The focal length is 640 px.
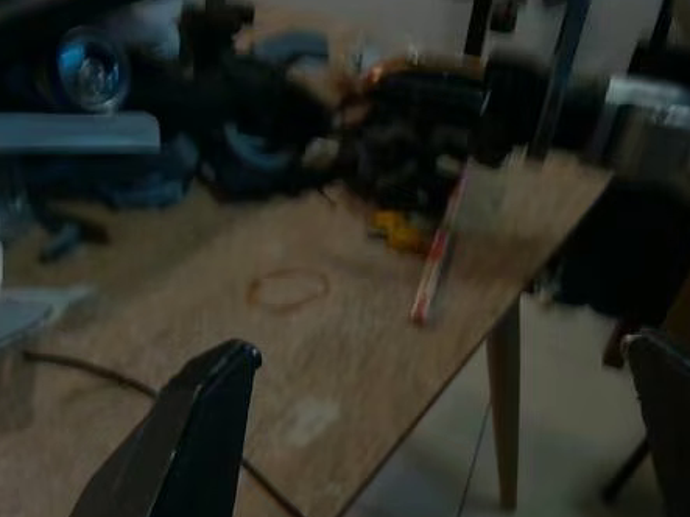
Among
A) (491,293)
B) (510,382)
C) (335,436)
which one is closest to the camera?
(335,436)

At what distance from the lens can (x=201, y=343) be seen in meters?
0.302

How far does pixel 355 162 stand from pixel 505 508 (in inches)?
28.69

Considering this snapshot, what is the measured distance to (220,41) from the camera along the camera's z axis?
0.496 metres

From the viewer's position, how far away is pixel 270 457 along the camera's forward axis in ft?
0.827

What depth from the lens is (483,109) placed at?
15.74 inches

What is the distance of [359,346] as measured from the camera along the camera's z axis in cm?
31.0

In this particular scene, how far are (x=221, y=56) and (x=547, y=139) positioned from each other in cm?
24.9

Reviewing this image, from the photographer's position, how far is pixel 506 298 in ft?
1.176

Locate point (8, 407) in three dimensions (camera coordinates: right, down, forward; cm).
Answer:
(-13.3, 5.9, 25.7)

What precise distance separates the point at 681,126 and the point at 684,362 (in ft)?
1.088

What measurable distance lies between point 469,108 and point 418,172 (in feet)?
0.181

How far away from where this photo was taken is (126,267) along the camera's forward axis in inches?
13.65

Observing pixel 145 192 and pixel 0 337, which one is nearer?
pixel 0 337

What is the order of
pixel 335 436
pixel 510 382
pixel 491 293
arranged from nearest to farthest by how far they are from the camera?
pixel 335 436 < pixel 491 293 < pixel 510 382

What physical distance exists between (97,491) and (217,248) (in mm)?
305

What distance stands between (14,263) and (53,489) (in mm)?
157

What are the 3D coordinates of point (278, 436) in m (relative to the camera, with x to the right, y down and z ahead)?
(-0.027, 0.073, 0.260)

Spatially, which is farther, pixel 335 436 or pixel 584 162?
pixel 584 162

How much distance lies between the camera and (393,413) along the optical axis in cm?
27.5

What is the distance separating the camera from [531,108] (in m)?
0.395

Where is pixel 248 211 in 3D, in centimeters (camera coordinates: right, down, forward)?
(-6.1, -3.0, 41.0)

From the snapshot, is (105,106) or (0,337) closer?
(0,337)
